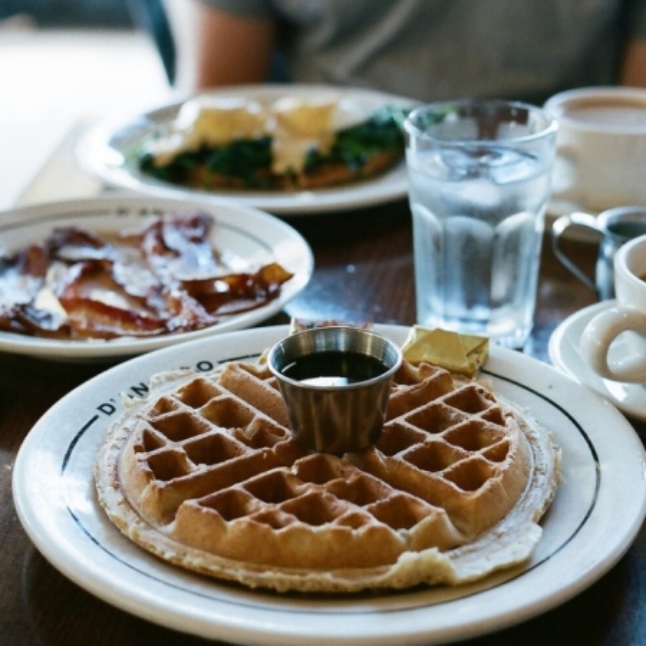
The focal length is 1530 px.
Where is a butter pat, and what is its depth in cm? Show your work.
Position in the image: (447, 349)
Endpoints: (404, 343), (487, 356)
Span in pixels = sqrt((487 - 404)^2 + (356 - 343)^2) = 84 px
True span ≈ 4.2 cm
Depth = focal length * true span / span in pixels = 1530 * 4.2 / 84 = 76.5 cm
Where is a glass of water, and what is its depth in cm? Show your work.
Position in the image: (480, 213)
Endpoints: (480, 101), (480, 333)
Span in pixels = 333 - 101 = 232 px
True span ≈ 12.8 cm
Depth = focal length * true span / span in pixels = 1530 * 12.8 / 232 = 84.4 cm
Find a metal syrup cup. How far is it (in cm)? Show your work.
Position in the image: (335, 402)
Endpoints: (329, 328), (342, 452)
Span in pixels = sqrt((342 - 329)^2 + (452 - 328)^2) = 125 px
True span ≈ 5.5 cm
Depth = focal length * true span / span in pixels = 1530 * 5.5 / 125 = 67.3 cm
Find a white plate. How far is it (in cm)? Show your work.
Position in the image: (138, 128)
Endpoints: (78, 151), (402, 162)
Span in pixels = sqrt((402 - 78)^2 + (162 - 151)^2) = 324 px
True span ≈ 23.1 cm
Depth = focal length * true span / span in pixels = 1530 * 23.1 / 324 = 109.1 cm
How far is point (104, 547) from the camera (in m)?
0.63
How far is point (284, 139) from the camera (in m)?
1.11
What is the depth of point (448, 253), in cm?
84.6
